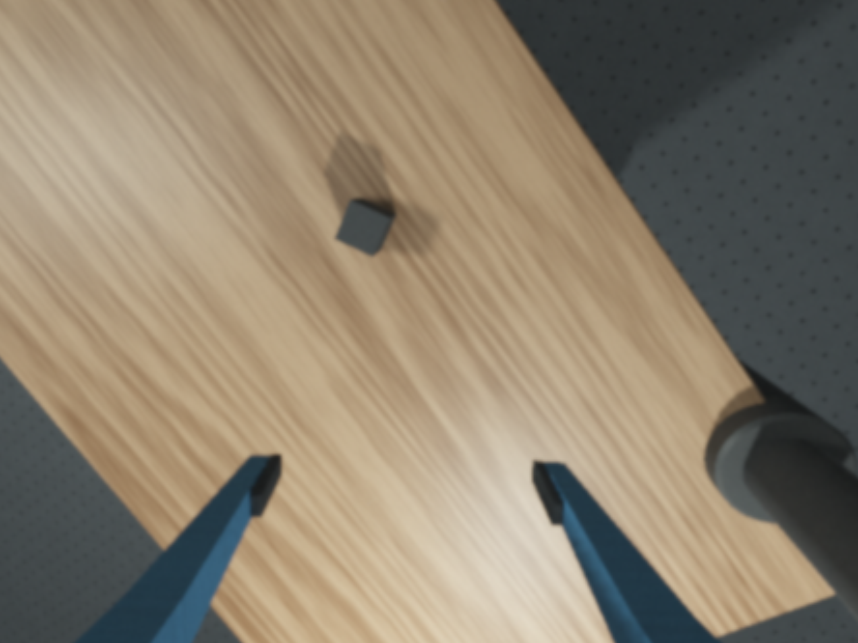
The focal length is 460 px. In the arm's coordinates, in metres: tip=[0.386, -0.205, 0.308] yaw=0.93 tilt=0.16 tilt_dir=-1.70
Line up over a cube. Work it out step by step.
Cube: pixel (364, 226)
Where the gripper would land: (454, 260)
Gap right in the image ≈ -0.063 m
Gap up in the image ≈ 0.028 m
Image right, in the arm's axes = (cos(yaw), sin(yaw)) = (cos(0.93), sin(0.93)) = (0.598, 0.802)
Image up, in the arm's axes = (-sin(yaw), cos(yaw)) = (-0.802, 0.598)
Move = gap right · image right + gap up · image up = -0.063 · (0.598, 0.802) + 0.028 · (-0.802, 0.598) = (-0.060, -0.034) m
Goal = tip + move = (0.386, -0.205) + (-0.060, -0.034) = (0.326, -0.239) m
Length of the move = √((-0.060)² + (-0.034)²) = 0.069 m
Already lined up (within 0.02 m)? 0.069 ≥ 0.02, so no
